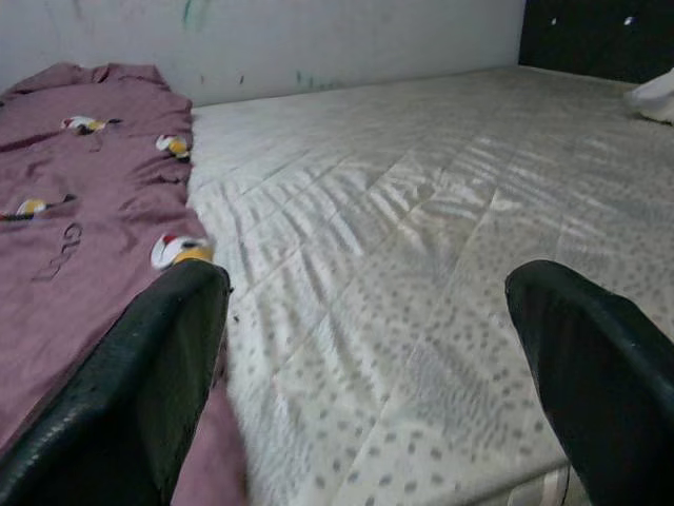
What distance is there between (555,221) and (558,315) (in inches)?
21.03

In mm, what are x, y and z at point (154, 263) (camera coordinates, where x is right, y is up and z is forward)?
(-208, -15, 485)

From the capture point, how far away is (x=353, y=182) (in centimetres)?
71.8

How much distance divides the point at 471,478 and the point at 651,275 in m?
0.32

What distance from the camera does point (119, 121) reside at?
105.6cm

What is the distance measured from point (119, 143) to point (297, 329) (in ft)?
2.24

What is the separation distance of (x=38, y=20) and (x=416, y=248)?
1.24 meters

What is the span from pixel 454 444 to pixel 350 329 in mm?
142

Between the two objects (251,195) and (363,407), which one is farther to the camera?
(251,195)

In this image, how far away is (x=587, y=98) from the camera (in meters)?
1.14

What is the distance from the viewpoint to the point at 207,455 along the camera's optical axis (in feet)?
0.86

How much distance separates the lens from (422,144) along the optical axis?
863mm

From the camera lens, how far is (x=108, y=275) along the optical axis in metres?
0.47

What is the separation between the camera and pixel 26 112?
1.03 metres

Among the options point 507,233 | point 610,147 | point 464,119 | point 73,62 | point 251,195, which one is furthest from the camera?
point 73,62

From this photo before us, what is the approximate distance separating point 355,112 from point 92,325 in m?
0.92

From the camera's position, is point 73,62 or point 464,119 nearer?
point 464,119

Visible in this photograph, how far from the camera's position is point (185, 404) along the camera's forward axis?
0.253 feet

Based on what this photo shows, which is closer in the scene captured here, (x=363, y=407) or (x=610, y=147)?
(x=363, y=407)

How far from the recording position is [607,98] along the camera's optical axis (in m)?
1.12

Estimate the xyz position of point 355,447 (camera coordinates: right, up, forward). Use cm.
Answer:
(1.3, -14.0, 30.3)

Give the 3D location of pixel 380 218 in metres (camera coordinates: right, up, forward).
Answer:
(0.060, 0.044, 0.598)

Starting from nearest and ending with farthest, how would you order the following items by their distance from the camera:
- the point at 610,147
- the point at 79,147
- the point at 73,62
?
1. the point at 610,147
2. the point at 79,147
3. the point at 73,62
